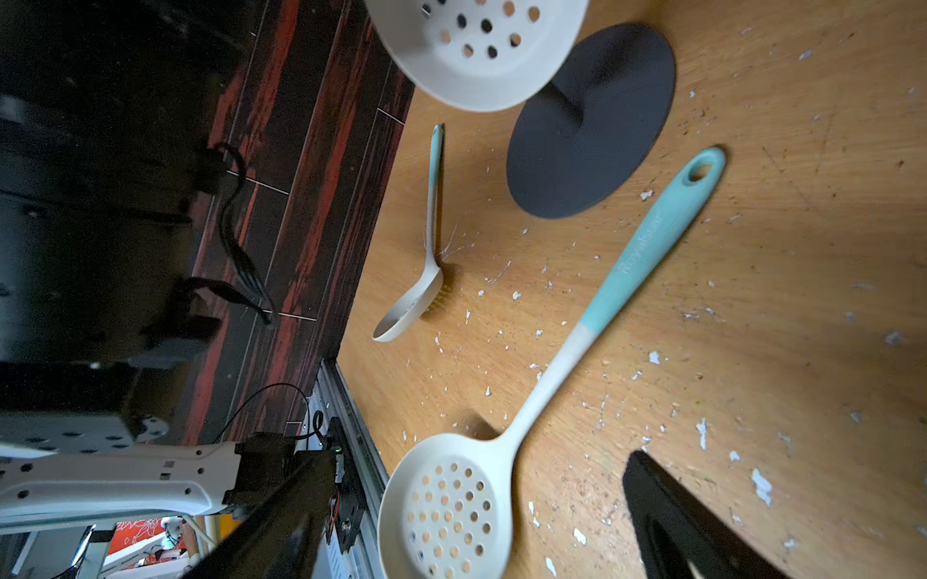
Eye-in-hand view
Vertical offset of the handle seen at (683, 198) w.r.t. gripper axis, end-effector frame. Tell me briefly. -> The handle seen at (683, 198) is 0.05 metres up.
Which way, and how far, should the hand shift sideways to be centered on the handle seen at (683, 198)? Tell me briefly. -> Estimate: 0.11 metres right.
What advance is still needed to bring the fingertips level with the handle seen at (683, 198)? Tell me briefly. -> Close to 0.11 metres.
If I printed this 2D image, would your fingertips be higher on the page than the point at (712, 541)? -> Yes.
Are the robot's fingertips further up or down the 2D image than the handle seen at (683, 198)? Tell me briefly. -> In the 2D image, the robot's fingertips appear further down.
